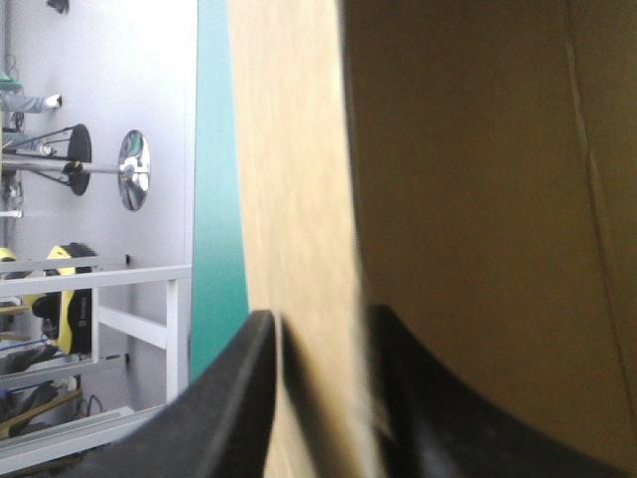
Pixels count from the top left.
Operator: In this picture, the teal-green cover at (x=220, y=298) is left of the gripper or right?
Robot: left
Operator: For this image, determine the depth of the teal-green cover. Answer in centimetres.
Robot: 50.8
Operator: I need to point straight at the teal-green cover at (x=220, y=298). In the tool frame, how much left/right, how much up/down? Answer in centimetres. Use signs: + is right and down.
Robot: (-9.5, 18.9)
